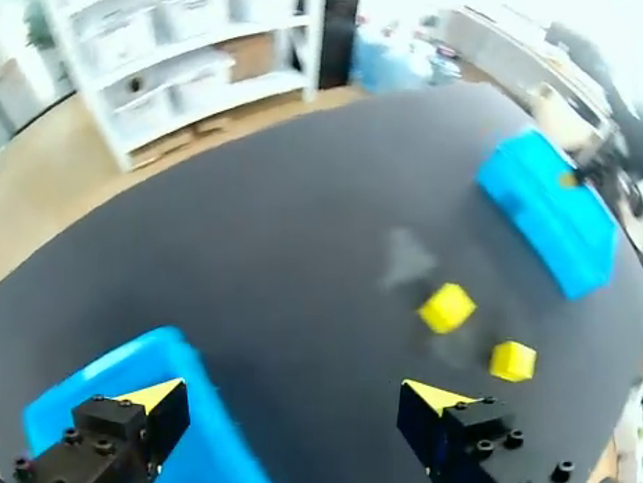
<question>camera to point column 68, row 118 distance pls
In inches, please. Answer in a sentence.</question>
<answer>The estimated depth of point column 68, row 118 from the camera is 60.6 inches.</answer>
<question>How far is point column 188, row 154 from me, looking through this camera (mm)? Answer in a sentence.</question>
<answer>The camera sees point column 188, row 154 at a depth of 1340 millimetres.</answer>
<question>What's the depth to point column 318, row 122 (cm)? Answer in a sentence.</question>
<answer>From where the picture was taken, point column 318, row 122 is about 39.1 centimetres away.</answer>
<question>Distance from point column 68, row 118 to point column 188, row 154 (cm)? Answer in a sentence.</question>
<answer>The segment joining point column 188, row 154 and point column 68, row 118 has a length of 145.9 centimetres.</answer>
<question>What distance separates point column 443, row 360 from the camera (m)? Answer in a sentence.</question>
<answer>The z-distance from the camera to point column 443, row 360 is 0.243 metres.</answer>
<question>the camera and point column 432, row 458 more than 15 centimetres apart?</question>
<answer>no</answer>
